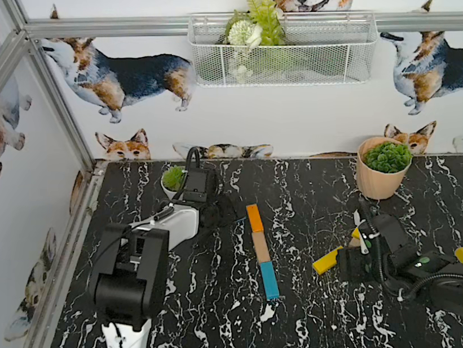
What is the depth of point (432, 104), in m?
1.15
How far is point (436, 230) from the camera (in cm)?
108.1
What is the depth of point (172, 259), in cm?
103.2
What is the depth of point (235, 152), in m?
1.27
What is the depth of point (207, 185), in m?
0.88
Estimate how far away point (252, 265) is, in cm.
101.8
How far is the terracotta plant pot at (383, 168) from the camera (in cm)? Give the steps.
Opposite edges: (356, 168), (410, 168)
True size ≈ 13.4 cm
Size in pixels = 410 − 356 = 54 px
Focal length ≈ 420 px
Depth = focal length × true size ÷ size in pixels = 420 × 13.4 ÷ 54 = 104.2 cm
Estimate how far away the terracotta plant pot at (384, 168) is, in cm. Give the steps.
Opposite edges: (384, 137), (384, 198)
True size ≈ 16.2 cm
Size in pixels = 198 − 137 = 61 px
Depth = focal length × true size ÷ size in pixels = 420 × 16.2 ÷ 61 = 111.5 cm
